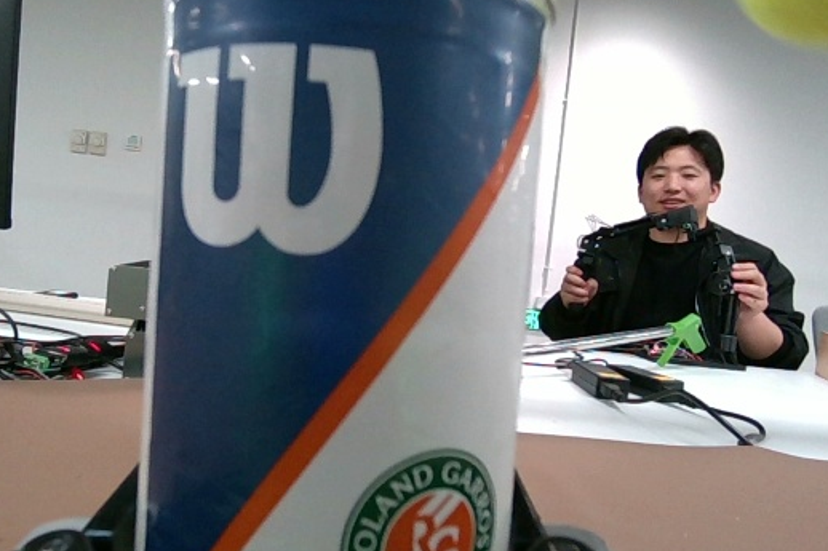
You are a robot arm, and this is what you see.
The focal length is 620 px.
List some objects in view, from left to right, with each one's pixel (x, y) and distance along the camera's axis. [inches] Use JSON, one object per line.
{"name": "gray metal box", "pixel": [127, 294], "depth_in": 24.9}
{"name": "black power adapter", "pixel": [598, 380], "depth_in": 32.9}
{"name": "black power adapter", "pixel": [643, 382], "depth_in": 33.8}

